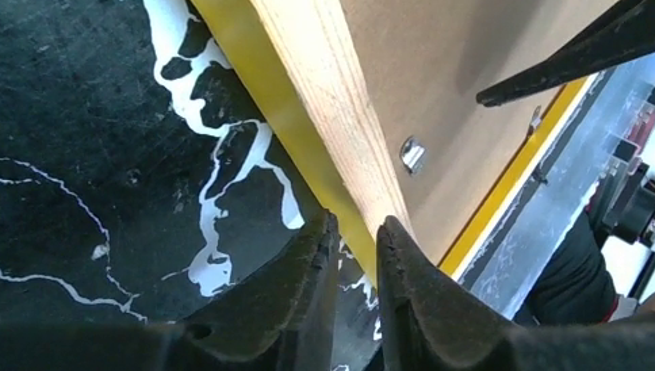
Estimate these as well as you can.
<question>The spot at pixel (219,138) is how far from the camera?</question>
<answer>12.5 centimetres</answer>
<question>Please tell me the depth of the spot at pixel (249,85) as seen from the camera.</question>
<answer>11.8 centimetres</answer>
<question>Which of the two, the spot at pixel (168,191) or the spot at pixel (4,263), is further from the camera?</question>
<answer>the spot at pixel (168,191)</answer>
